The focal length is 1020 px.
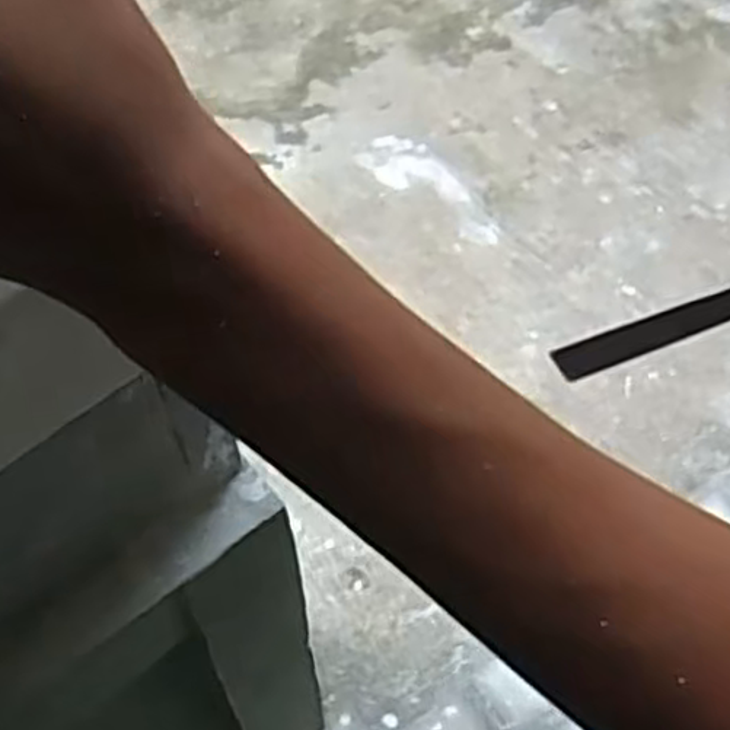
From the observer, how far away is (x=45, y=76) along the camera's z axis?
203 millimetres

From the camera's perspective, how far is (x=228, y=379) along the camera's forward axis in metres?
0.234

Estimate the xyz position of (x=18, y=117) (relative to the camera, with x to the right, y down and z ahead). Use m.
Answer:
(-0.066, -0.046, 0.200)

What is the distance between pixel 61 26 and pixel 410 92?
1.429 m

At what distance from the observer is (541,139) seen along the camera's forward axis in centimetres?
153.9

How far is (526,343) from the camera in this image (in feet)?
4.386

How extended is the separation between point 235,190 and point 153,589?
1.261 feet

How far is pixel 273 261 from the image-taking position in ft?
0.745

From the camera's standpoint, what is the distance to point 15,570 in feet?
1.680

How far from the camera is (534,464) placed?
0.233 metres

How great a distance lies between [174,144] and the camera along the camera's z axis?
220 millimetres

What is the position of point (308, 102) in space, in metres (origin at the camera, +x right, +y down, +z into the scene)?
(-0.085, -0.386, 1.574)

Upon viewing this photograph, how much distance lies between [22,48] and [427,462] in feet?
0.390

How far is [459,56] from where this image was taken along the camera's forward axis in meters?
1.636

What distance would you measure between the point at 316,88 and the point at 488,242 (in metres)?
0.379

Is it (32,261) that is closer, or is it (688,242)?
(32,261)

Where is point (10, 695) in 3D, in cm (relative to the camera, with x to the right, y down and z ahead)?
(-18.9, 17.6, 52.8)

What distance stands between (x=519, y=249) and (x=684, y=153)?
11.91 inches

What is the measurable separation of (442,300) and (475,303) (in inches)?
1.76
